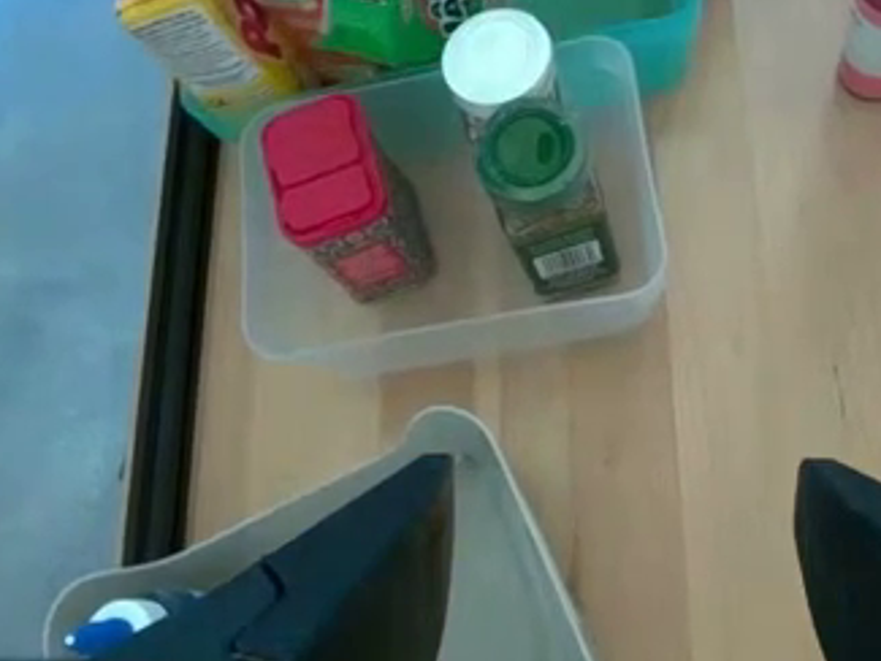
To shift a zoomed-in viewing window from the green jar at <529, 158> over to the red-capped jar at <351, 220>, would the window move left or right?
A: left
B: right
-> A: left
Horizontally in the camera view, the space between the green jar at <529, 158> and the red-capped jar at <351, 220> lies on which side of the red-capped jar at <351, 220>, right or left?
A: right
B: left
-> A: right
